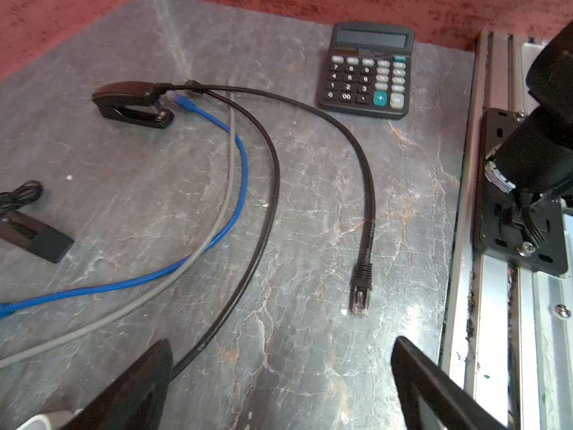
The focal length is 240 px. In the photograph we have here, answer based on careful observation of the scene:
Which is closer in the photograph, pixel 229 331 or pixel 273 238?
pixel 229 331

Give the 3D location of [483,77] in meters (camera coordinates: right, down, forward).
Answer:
(0.288, -0.188, 0.359)

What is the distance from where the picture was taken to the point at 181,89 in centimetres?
36.9

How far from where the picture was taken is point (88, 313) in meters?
0.213

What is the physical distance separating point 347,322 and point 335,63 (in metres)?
0.324

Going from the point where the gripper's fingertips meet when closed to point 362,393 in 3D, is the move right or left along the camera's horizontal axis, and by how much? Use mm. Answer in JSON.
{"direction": "right", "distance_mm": 59}

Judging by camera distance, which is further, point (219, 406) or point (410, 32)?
point (410, 32)

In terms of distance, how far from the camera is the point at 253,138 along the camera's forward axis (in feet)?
1.029

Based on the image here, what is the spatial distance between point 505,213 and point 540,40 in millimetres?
376

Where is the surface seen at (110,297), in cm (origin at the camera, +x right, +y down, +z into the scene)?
(-16.2, 7.0, 21.9)

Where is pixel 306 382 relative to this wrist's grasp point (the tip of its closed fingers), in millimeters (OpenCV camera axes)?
(18, 69, 92)

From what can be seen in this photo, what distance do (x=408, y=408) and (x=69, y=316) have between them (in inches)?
10.59

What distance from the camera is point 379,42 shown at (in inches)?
13.98

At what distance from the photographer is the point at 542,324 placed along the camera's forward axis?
0.202 m

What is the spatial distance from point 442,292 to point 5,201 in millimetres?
456

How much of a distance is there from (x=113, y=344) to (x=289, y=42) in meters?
0.471

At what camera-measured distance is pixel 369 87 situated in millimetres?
327

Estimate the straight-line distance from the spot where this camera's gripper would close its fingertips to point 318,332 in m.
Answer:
0.120

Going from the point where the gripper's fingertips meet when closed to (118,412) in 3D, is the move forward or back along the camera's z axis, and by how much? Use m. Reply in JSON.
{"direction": "back", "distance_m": 0.030}

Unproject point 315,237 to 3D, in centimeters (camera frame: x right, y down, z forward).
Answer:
(2.9, 2.1, 24.5)

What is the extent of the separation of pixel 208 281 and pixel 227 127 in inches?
7.54

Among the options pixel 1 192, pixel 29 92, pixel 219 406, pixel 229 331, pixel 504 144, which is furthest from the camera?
pixel 29 92

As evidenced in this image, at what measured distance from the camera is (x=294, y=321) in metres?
0.207

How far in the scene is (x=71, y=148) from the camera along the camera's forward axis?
31.3cm

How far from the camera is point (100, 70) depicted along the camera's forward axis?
40.1 cm

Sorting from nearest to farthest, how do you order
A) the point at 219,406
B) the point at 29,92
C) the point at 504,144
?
the point at 219,406 → the point at 504,144 → the point at 29,92

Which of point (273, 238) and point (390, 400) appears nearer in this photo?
point (390, 400)
